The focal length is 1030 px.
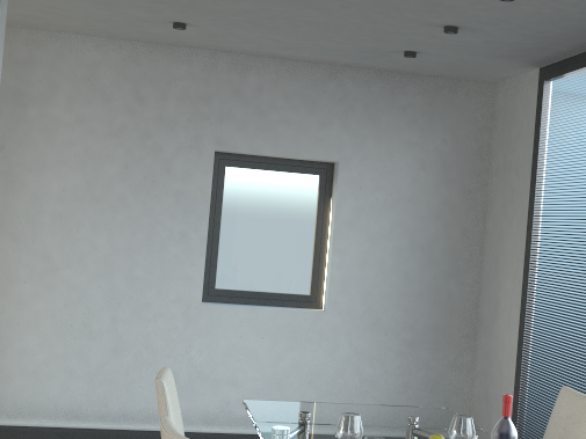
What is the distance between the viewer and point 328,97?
24.6 ft

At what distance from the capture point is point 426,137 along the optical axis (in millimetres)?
7599

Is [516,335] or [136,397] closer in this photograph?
[516,335]

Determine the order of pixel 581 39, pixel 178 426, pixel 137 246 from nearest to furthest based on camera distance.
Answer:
pixel 178 426 < pixel 581 39 < pixel 137 246

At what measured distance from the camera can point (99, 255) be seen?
23.9ft

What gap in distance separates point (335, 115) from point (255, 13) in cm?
173

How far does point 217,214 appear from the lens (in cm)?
759

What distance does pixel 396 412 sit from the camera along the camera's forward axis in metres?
4.43

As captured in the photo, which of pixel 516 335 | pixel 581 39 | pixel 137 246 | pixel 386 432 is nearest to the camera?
pixel 386 432

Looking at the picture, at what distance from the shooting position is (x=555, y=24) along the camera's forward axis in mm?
5412

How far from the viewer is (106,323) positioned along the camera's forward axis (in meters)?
7.29

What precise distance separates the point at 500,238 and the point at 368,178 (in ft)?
3.48

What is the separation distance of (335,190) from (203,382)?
5.48 feet

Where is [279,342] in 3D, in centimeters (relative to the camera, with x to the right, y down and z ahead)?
(-10, 89, 746)

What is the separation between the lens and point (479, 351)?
7519 millimetres

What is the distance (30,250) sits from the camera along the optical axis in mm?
7219

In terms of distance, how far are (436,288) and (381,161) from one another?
1.04 metres

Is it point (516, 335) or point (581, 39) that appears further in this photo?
point (516, 335)

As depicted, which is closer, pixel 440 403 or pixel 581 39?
pixel 581 39

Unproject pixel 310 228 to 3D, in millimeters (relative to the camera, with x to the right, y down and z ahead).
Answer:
(133, 69, 7698)

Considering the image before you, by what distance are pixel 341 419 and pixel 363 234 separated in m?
4.02

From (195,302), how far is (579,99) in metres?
3.03

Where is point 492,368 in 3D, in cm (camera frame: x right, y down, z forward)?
(141, 106, 721)
